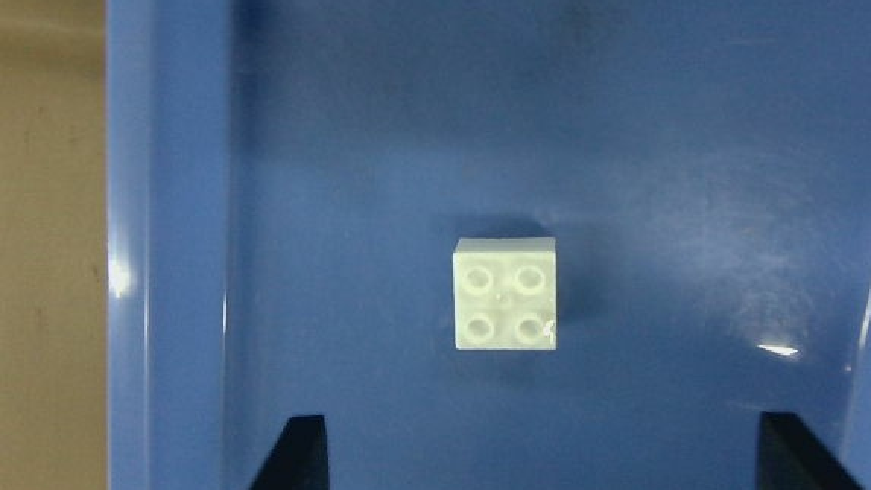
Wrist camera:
> If the gripper were to line up with the blue tray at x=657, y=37, would it shift left or right? Reply in plain English.
My answer: right.
> Does the TCP fall short of the blue tray after 0.2 meters along its heading?
no
> Should the gripper go up or down in the onboard camera view so it's aimed squarely at the blue tray? Reply in plain English.
Go up to aim at the blue tray.
